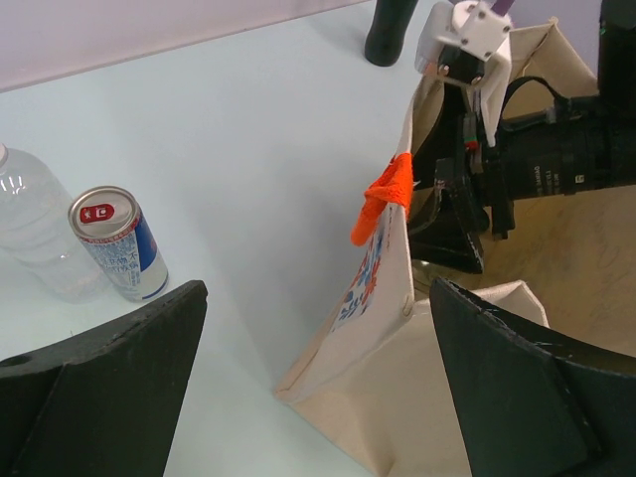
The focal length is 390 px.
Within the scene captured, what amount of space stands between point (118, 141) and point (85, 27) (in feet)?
0.613

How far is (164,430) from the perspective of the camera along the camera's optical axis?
0.111 metres

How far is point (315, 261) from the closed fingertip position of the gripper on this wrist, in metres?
0.310

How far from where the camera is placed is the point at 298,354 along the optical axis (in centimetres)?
40.1

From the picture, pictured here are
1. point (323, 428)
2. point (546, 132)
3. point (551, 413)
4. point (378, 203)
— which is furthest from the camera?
point (323, 428)

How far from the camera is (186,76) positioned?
0.593 meters

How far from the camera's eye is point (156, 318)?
0.106m

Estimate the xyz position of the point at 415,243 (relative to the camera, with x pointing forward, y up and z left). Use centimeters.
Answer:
(30.3, -0.2, -7.4)

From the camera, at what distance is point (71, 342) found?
0.089m

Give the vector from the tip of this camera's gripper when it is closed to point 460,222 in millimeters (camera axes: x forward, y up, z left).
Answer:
(107, 31, -94)

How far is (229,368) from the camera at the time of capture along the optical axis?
0.386 m

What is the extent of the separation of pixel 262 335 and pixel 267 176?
214mm

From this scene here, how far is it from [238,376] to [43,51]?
1.728 ft

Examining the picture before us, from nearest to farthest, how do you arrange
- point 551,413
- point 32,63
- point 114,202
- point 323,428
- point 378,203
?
point 551,413, point 378,203, point 114,202, point 323,428, point 32,63

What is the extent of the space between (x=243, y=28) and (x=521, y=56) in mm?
528

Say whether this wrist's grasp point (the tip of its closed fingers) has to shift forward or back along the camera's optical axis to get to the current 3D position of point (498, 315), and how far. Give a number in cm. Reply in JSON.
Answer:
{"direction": "back", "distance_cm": 4.7}

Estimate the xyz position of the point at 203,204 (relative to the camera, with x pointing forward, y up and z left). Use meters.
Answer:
(0.479, 0.046, 0.146)

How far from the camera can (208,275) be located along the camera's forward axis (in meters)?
0.433

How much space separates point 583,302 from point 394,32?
507mm

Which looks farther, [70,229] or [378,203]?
[70,229]

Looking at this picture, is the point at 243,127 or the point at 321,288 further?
the point at 243,127

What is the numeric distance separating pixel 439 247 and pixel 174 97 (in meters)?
0.462

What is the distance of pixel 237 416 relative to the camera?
0.365 meters

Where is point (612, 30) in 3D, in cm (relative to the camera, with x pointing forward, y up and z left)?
(17.5, 9.6, -13.2)

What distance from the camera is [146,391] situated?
10.0 cm

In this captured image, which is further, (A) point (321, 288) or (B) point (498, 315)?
(A) point (321, 288)

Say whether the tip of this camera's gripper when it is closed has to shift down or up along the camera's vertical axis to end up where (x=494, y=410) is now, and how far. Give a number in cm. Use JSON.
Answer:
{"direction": "down", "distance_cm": 2.4}
